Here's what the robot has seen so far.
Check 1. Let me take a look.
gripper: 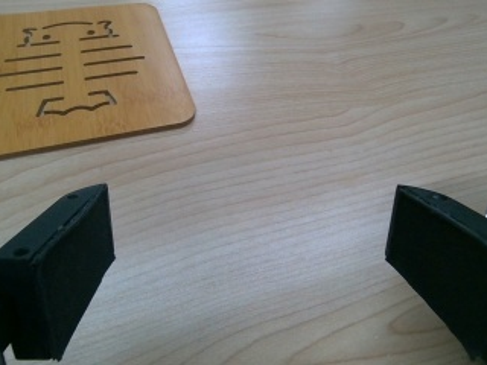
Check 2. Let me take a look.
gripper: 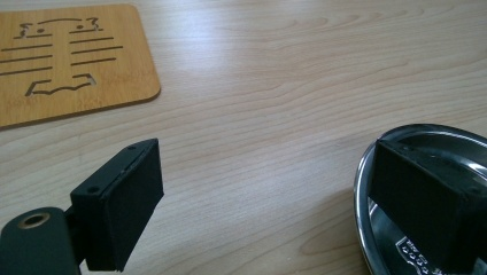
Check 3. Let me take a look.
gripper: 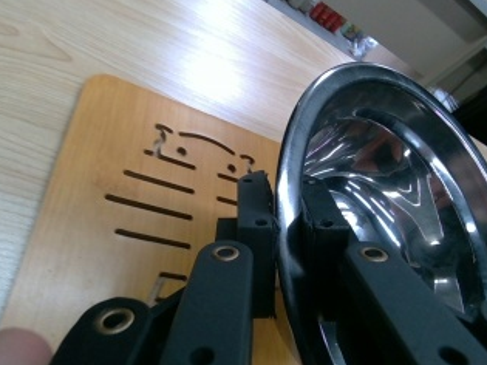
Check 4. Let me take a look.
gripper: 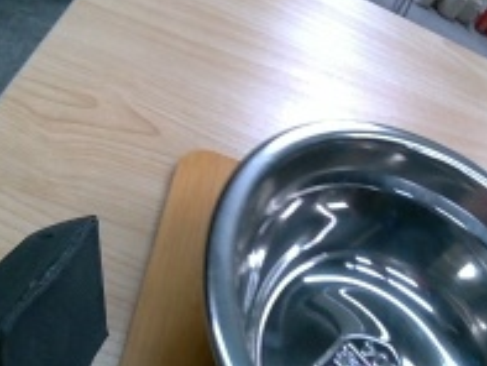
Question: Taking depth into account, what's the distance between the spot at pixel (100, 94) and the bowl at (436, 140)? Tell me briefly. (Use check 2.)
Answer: Best guess: 23.3 centimetres.

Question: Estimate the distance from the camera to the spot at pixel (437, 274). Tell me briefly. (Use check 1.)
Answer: 8.1 centimetres.

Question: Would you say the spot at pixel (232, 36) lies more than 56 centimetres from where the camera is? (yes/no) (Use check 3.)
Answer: No.

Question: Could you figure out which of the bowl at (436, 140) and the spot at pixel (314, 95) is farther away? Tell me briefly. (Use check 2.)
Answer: The spot at pixel (314, 95), it's more distant.

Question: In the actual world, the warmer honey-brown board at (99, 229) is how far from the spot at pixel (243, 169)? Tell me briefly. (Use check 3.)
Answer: 9.0 centimetres or so.

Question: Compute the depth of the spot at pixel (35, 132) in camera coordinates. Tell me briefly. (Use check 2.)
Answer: Estimated at 16.8 centimetres.

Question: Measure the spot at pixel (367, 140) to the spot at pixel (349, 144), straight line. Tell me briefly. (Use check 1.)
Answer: ~1.4 centimetres

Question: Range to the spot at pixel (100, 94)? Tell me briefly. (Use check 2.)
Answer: Approximately 18.8 centimetres.

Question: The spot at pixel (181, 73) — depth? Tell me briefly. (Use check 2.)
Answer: It's 21.7 centimetres away.

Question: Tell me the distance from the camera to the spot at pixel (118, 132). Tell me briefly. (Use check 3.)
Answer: Estimated at 16.9 centimetres.

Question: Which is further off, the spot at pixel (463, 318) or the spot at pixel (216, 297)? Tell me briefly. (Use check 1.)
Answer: The spot at pixel (216, 297), by depth.

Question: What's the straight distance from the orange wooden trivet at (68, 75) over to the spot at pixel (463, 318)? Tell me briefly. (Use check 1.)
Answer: Best guess: 23.3 centimetres.

